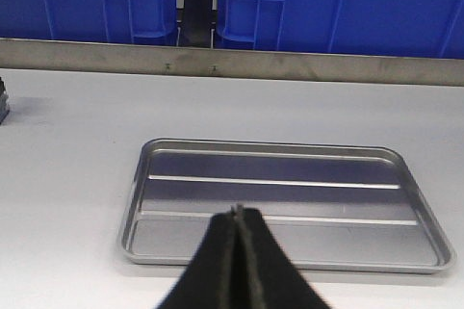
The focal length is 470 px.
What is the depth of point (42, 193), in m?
0.379
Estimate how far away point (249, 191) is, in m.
0.391
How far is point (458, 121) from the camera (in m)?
0.515
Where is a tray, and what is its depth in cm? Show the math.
Location: (343, 209)
Opposite edges: (130, 200), (430, 211)
Size in pixels = √((430 − 130)² + (211 − 200)²) = 300 px
Real size ≈ 23.4 cm
Distance = focal length × real size ÷ size in pixels = 470 × 23.4 ÷ 300 = 36.7 cm
